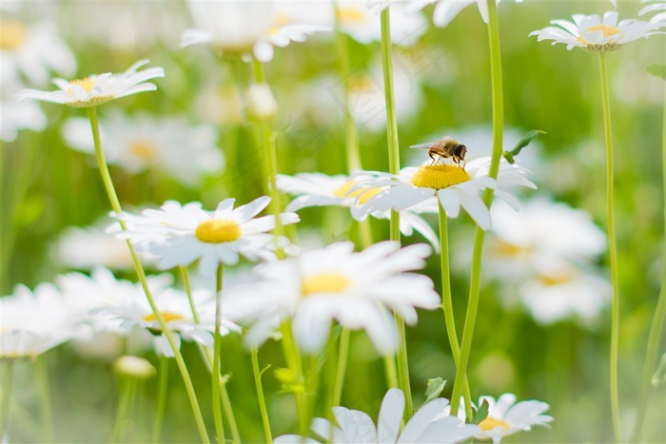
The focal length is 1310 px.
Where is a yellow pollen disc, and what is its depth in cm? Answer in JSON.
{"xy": [440, 176], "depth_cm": 32.4}
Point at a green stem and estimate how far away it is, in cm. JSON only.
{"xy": [450, 303], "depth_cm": 31.3}
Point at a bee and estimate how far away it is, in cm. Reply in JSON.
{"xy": [444, 150], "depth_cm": 34.5}
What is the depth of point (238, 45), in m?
0.28
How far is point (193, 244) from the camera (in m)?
0.31
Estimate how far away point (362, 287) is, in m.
0.27
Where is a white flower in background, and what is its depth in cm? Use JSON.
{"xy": [335, 293], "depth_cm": 26.7}
